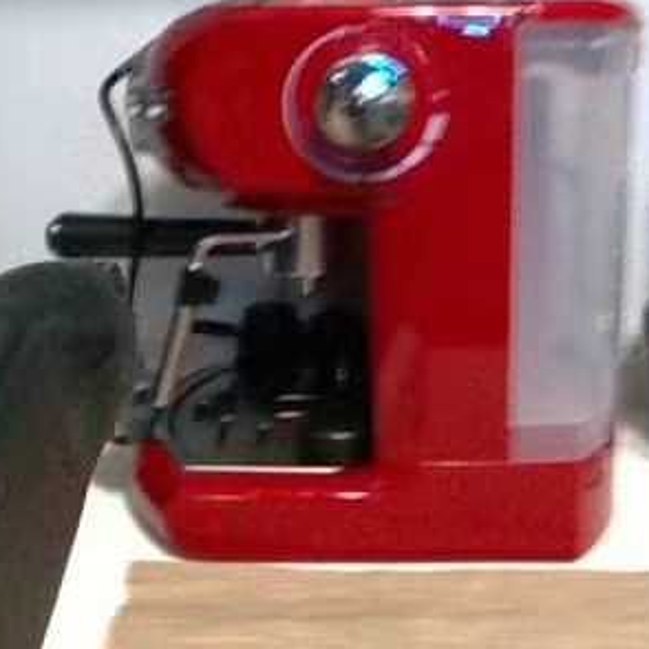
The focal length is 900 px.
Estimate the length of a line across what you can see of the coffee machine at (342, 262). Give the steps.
Physical size ≈ 32.1 cm
Endpoints: (53, 245), (619, 279)
Apparent size = √((619 - 53)² + (279 - 245)²) = 567 px
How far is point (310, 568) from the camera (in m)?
0.443
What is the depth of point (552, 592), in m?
0.424
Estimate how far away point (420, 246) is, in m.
0.438
